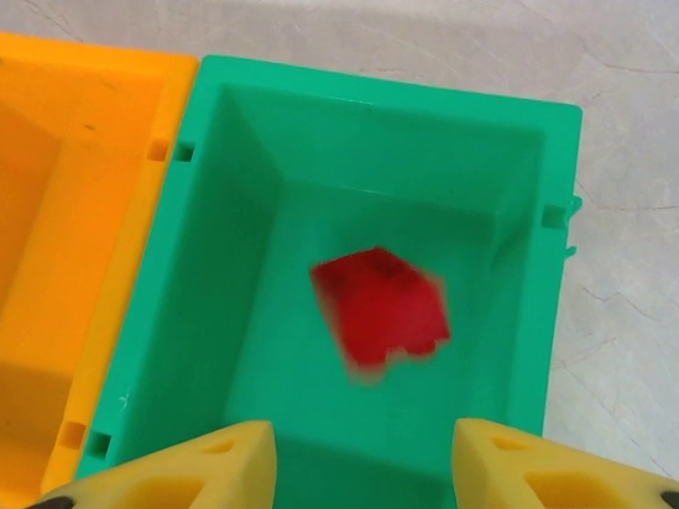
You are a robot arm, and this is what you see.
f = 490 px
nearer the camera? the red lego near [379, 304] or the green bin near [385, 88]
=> the green bin
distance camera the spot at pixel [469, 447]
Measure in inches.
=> ~3in
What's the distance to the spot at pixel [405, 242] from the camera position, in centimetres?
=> ~21cm
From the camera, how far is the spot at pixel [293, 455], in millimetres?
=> ~200mm
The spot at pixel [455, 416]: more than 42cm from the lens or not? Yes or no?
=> no
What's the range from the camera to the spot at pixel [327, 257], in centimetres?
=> ~22cm
